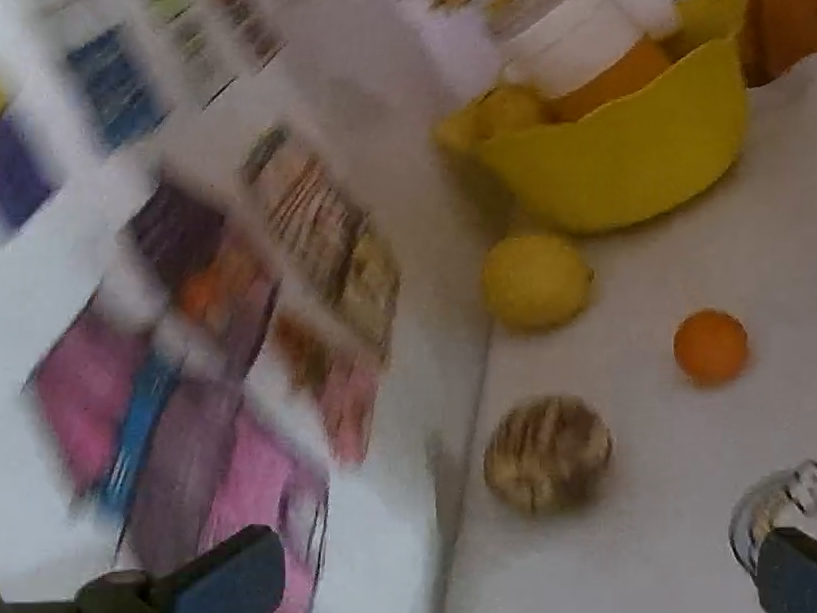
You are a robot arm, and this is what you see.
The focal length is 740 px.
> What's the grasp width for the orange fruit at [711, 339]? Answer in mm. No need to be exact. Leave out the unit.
34
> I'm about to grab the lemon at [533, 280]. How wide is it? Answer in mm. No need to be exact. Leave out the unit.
62
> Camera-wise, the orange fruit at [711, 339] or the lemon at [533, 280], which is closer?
orange fruit
